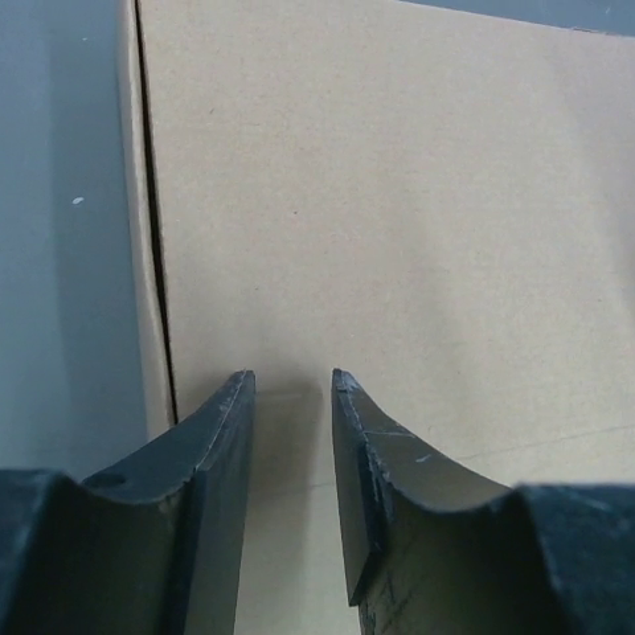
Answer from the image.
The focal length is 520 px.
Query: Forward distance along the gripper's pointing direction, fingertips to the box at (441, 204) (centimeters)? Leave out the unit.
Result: 6.7
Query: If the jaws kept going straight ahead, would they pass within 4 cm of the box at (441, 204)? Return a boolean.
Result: False
